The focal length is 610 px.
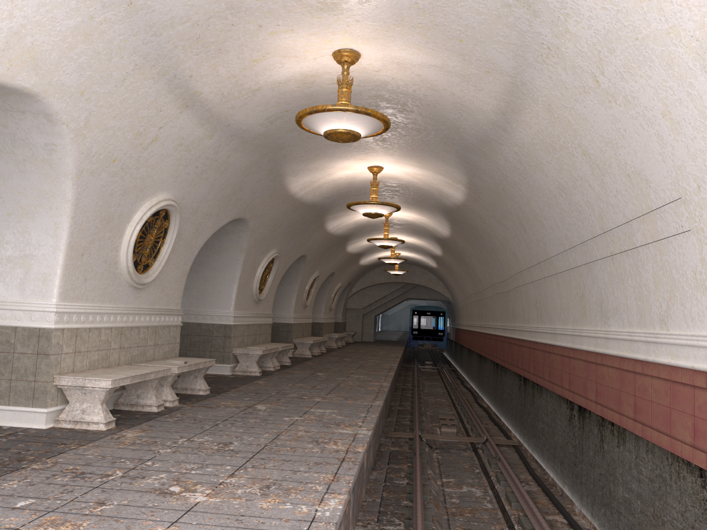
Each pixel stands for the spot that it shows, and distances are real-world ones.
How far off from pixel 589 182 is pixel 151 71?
4.28 meters

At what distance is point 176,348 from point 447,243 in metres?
10.2

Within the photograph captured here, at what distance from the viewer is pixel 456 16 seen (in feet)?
17.1

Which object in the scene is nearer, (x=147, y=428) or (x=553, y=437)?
(x=147, y=428)

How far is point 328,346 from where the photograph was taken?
23.9 meters

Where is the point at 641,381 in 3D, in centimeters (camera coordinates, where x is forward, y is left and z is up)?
(547, -257, -104)

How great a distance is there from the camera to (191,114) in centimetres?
677

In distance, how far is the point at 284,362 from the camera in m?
14.9

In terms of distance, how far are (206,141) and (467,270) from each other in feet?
40.3

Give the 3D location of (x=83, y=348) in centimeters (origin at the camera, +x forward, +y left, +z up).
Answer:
(661, 292, -90)

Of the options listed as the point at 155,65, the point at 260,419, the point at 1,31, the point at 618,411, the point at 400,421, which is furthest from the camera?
the point at 400,421

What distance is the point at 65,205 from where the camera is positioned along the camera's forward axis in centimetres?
596

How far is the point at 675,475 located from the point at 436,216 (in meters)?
10.2

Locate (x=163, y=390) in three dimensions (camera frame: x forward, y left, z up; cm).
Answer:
(775, 240, -159)

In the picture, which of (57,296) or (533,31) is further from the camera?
(57,296)

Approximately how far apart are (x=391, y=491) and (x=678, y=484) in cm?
399

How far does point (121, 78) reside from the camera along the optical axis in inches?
214

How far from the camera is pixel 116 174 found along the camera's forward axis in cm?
643

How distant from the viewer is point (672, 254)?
15.5ft

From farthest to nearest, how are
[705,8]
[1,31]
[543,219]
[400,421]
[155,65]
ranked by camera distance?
[400,421]
[543,219]
[155,65]
[1,31]
[705,8]

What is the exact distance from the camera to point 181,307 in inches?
478

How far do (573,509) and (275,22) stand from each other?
662cm

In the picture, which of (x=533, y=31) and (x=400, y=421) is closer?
(x=533, y=31)
